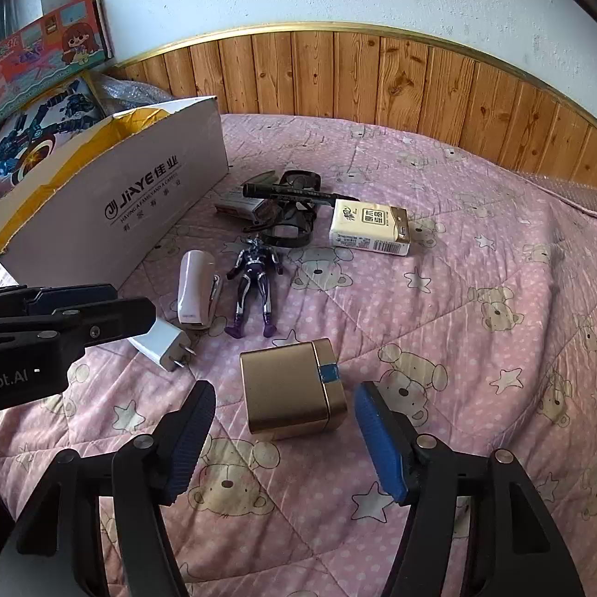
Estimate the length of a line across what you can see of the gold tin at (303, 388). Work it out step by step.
Real size ≈ 5.3 cm
Opposite edges: (245, 398), (341, 382)
Apparent size = √((341 - 245)² + (398 - 382)²) = 97 px
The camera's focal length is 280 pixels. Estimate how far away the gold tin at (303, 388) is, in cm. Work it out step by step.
Depth = focal length × real size / apparent size = 280 × 5.3 / 97 = 15.3 cm
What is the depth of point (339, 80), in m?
0.429
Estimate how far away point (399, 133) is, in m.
0.441
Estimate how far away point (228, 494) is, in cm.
14.8
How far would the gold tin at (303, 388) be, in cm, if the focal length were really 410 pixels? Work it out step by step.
Depth = focal length × real size / apparent size = 410 × 5.3 / 97 = 22.4 cm
